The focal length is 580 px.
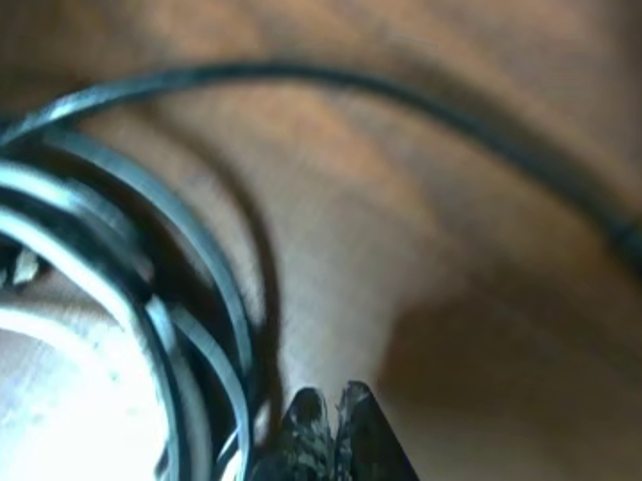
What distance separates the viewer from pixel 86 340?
13.0 cm

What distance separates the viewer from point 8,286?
0.431ft

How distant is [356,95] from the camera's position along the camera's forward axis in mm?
125

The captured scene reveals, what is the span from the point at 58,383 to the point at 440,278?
3.50 inches

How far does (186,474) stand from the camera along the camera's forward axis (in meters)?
0.122

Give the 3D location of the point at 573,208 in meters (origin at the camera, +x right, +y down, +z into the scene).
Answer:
(0.052, -0.007, 0.120)

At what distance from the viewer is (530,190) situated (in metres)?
0.121

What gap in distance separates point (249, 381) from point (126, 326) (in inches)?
1.12

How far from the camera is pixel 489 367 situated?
121mm

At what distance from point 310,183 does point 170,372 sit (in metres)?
0.050

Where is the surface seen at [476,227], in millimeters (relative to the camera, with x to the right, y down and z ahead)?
(33, -3, 122)

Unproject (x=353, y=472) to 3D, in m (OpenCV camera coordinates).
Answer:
(0.004, 0.029, 0.072)

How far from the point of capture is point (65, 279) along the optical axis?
0.429 feet

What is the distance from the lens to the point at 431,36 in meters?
0.124

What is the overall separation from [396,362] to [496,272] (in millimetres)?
28

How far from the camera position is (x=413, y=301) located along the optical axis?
12.3cm

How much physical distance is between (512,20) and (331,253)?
2.45 inches
